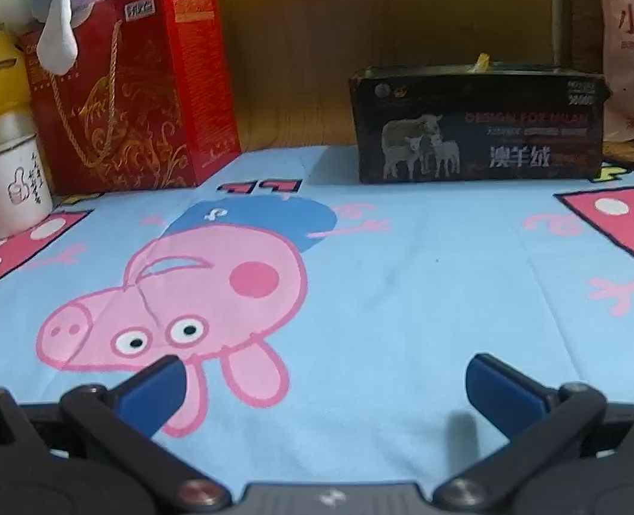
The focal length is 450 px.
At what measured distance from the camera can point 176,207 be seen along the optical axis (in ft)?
1.152

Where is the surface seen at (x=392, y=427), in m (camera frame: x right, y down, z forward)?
(0.026, 0.060, 0.147)

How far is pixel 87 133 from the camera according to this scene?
1.317ft

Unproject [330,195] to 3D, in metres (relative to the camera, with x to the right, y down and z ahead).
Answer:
(0.010, -0.045, 0.327)

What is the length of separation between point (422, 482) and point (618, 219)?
8.65 inches

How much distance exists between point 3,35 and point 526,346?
559 mm

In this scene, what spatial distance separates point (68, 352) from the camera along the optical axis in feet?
0.668

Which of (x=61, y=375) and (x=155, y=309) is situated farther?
(x=155, y=309)

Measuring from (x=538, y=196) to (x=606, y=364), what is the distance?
0.536 feet

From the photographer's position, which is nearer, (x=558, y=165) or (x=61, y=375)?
(x=61, y=375)

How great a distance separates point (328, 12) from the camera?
1.361ft

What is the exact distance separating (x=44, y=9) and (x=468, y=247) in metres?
0.423

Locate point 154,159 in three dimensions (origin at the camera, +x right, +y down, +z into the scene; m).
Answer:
(-0.154, -0.092, 0.397)

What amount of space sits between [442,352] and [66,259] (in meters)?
0.271

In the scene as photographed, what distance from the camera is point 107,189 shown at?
0.430 metres

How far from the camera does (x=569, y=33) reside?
0.385m

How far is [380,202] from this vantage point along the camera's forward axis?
12.07 inches

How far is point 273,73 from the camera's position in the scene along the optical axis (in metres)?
0.461

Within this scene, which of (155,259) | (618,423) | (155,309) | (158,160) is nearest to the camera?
(618,423)

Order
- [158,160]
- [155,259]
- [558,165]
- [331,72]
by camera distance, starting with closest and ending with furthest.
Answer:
[155,259], [558,165], [158,160], [331,72]

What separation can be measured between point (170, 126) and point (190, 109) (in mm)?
24

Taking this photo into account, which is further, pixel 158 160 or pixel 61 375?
pixel 158 160

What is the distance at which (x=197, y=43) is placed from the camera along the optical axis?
1.218 ft
